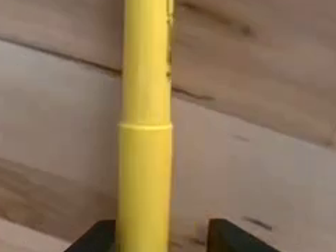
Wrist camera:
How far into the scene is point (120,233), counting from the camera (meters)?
I'd say 0.10m.
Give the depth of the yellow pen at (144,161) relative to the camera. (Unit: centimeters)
Roughly 10cm from the viewpoint.
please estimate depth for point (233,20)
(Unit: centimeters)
Point (233,20) sits about 10cm away.
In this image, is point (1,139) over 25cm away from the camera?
nope
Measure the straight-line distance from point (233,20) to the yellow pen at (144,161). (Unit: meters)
Close to 0.04m.
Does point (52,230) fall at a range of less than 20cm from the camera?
yep
